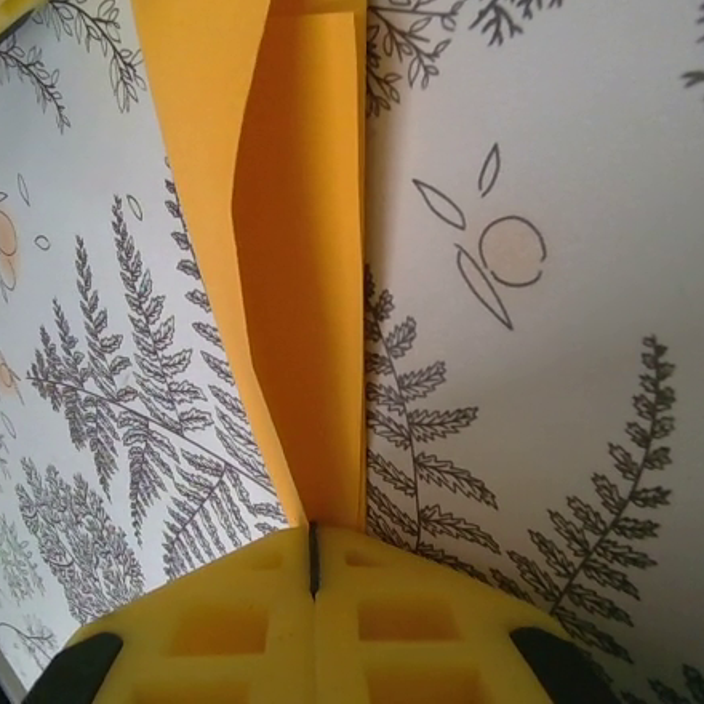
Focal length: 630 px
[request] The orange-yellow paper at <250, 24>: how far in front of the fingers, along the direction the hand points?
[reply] 14 mm.
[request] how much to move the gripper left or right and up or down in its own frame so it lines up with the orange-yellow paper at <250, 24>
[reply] Left by 8 mm and up by 72 mm.
